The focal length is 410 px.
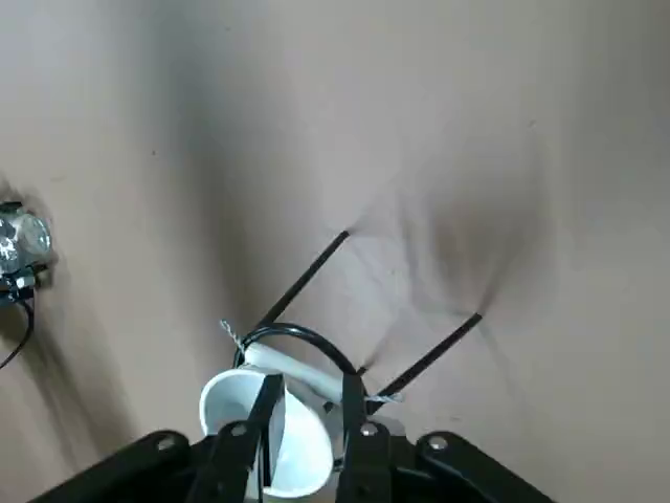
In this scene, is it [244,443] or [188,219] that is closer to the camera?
[244,443]

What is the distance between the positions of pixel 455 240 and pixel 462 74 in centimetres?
10.1

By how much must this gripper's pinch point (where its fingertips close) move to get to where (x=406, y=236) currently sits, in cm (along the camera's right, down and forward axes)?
(5.7, -6.6, 12.6)

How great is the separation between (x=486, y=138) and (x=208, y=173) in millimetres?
231

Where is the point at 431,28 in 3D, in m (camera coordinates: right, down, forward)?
(0.057, -0.133, 0.239)

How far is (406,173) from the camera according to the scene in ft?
0.885

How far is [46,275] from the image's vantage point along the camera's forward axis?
1.793 feet

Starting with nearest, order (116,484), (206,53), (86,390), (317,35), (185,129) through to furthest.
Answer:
(116,484) < (317,35) < (206,53) < (185,129) < (86,390)

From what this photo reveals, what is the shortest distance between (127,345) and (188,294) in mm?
153

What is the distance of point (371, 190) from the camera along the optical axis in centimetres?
28.6

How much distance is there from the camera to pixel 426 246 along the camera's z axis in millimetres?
277

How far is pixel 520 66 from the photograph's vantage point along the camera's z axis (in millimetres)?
223

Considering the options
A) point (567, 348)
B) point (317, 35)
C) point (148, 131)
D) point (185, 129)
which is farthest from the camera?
point (148, 131)

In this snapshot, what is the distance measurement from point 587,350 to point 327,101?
0.234 metres

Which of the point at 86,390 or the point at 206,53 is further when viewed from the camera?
the point at 86,390

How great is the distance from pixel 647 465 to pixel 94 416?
25.85 inches

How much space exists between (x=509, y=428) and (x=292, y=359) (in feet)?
0.615

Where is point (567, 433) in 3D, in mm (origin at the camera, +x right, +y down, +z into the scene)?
(153, 119, 266)

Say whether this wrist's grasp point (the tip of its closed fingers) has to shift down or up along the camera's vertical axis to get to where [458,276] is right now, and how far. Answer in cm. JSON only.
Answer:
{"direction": "up", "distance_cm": 3.9}

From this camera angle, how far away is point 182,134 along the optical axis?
14.05 inches

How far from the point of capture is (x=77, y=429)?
632 mm

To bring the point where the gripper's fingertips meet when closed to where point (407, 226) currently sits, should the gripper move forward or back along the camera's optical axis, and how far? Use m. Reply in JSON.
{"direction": "forward", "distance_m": 0.125}

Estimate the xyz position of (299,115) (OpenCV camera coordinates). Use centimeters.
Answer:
(-2.7, -10.1, 29.7)

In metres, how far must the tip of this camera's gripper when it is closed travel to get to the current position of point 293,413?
0.022

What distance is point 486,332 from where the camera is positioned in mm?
274

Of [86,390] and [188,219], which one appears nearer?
[188,219]

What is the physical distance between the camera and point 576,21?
0.675 feet
